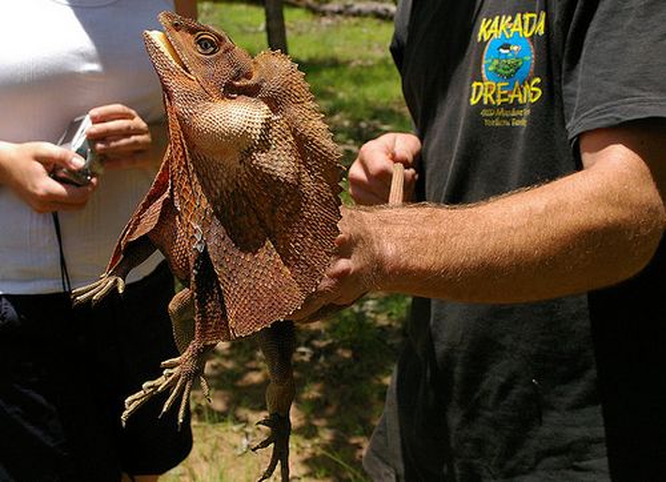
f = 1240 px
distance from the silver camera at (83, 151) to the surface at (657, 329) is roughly 55.5 centimetres
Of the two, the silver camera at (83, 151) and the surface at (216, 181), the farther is the silver camera at (83, 151).
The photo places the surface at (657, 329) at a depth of 105.4 centimetres.
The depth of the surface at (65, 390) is 128.5 centimetres.
